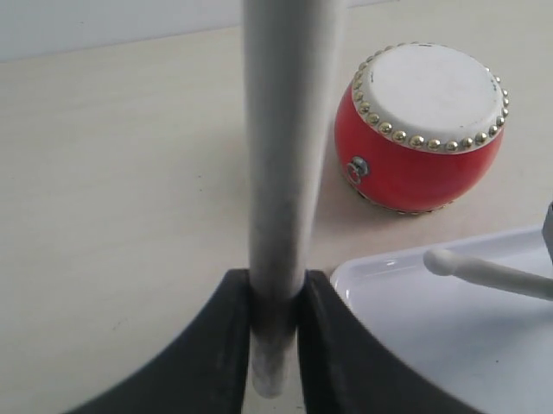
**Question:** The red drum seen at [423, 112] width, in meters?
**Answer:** approximately 0.136 m

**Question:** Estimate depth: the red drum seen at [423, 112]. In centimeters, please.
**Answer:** approximately 33.6 cm

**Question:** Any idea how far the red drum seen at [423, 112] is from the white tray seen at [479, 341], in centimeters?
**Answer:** approximately 18.4 cm

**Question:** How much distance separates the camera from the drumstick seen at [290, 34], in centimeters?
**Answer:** approximately 5.8 cm

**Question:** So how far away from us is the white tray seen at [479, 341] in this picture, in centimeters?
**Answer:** approximately 33.6 cm

